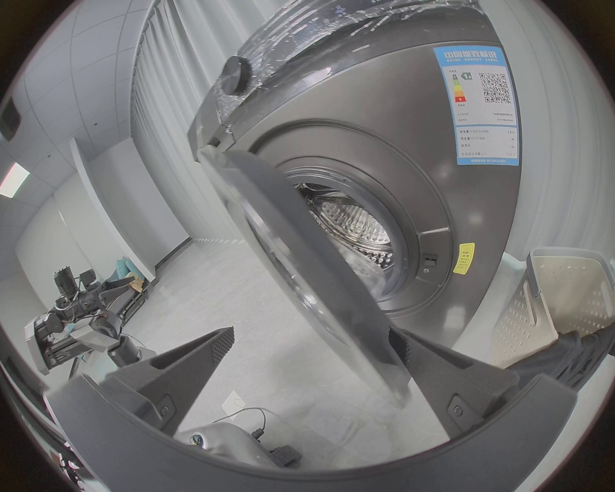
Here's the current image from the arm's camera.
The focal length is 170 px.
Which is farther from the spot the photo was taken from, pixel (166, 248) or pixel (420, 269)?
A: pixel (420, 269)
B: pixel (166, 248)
B
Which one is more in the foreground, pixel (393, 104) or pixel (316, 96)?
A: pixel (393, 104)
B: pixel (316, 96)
A
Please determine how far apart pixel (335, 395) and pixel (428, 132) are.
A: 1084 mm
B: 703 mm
B
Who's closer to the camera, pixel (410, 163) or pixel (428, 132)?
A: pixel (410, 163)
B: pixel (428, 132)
B
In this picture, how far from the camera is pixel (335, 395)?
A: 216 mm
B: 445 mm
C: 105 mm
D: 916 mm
B
